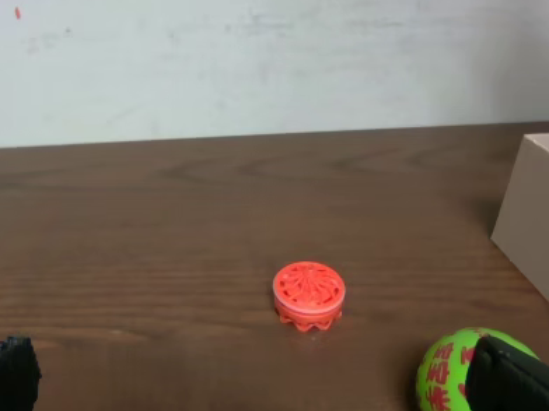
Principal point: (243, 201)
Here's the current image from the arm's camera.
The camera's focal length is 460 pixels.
Report x, y, z in cm for the green ball, relative to the camera, with axes x forward, y left, z up. Answer: (23.1, -10.0, -8.9)
quick one: x, y, z of the orange disc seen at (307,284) from the camera in cm? axes x forward, y left, z up. Answer: (33.2, -4.5, -6.1)
